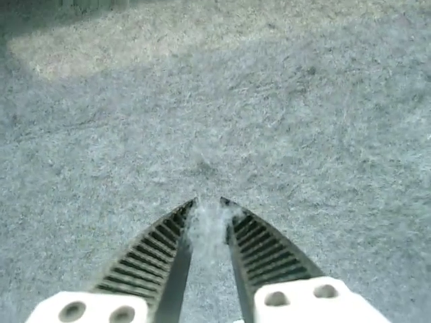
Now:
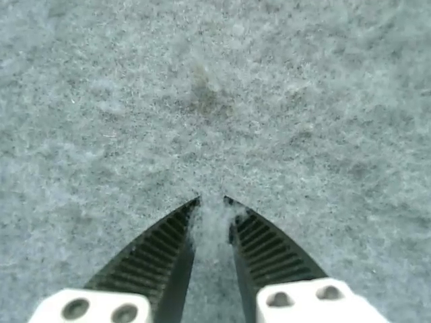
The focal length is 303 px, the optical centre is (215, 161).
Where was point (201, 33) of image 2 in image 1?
[196, 136]
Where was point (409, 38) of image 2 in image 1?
[292, 122]
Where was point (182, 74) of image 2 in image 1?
[190, 157]
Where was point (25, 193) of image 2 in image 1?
[123, 229]
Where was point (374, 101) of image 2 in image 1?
[282, 154]
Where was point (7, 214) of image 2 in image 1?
[115, 242]
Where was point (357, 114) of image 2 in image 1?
[275, 161]
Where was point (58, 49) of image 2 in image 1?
[128, 156]
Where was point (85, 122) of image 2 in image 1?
[148, 189]
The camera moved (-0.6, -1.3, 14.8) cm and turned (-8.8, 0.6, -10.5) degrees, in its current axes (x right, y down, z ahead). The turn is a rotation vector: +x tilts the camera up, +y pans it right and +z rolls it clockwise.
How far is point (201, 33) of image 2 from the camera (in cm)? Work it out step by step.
Match in image 1: (196, 136)
Lens distortion: small
Corrected for the turn = (196, 136) rotated by (8.8, -0.6, 10.5) degrees = (202, 85)
Disparity in y = 85 - 33 = 52 px
Pixels from centre = 85 - 161 = -76 px
Depth = (focal length * move down - pixels from centre * move ahead) / disparity = (303 * (-1.3) - (-76) * 14.8) / 52 = (-393.9 - (-1124.8)) / 52 = 730.9 / 52 = 14.1 cm
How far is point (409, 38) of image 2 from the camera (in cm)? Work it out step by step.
Match in image 1: (292, 122)
Lens distortion: small
Corrected for the turn = (292, 122) rotated by (8.8, -0.6, 10.5) degrees = (301, 89)
Disparity in x = 301 - 409 = -108 px
Pixels from centre = 301 - 215 = 86 px
Depth = (focal length * move right - pixels from centre * move ahead) / disparity = (303 * (-0.6) - 86 * 14.8) / (-108) = (-181.8 - 1272.8) / (-108) = -1454.6 / (-108) = 13.5 cm
